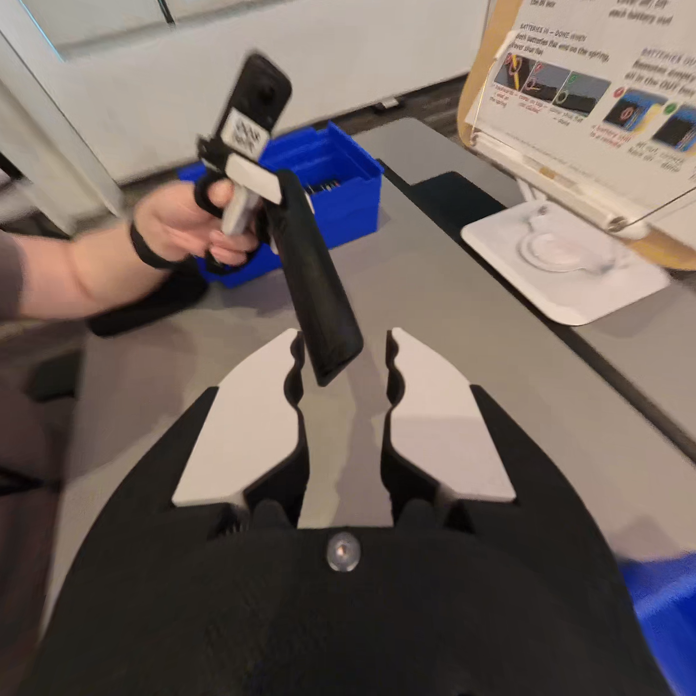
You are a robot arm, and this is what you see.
The spot at 311,28 — depth? Measure in centimeters.

approximately 212.4 centimeters

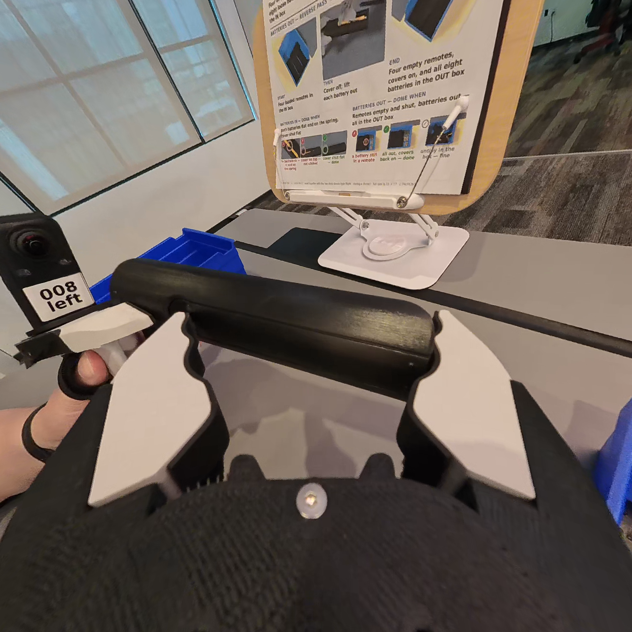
The instruction board at 376,102 — depth? Measure in centimeters.

approximately 28.1 centimeters

